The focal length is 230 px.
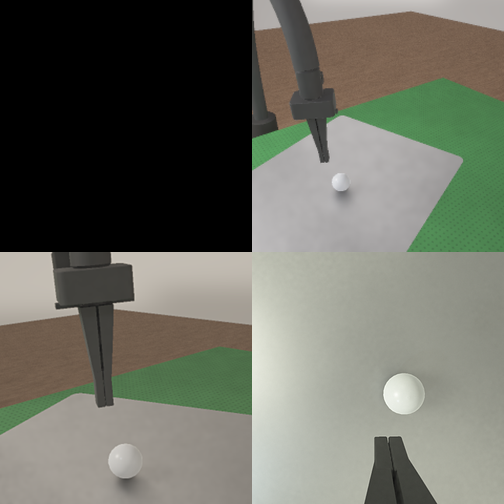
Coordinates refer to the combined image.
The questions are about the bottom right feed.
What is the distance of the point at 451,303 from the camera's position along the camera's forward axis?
0.25m

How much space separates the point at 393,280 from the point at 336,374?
0.12 metres

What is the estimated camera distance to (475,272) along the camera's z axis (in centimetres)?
25.3

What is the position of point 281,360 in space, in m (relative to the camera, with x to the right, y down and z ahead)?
(-0.103, -0.019, 0.243)

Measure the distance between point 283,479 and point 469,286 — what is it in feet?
0.99

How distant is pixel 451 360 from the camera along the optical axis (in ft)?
0.86

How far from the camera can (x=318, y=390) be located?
0.25 metres

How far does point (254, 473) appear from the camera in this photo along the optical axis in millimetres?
253

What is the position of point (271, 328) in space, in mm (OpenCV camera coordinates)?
(-112, -52, 239)

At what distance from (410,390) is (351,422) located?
8.3 centimetres

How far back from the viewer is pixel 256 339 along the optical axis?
238 mm

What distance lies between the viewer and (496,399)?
0.27 m

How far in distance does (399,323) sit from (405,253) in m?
0.07

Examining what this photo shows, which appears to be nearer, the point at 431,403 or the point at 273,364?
the point at 273,364

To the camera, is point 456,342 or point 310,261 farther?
point 456,342

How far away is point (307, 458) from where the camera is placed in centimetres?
25.7
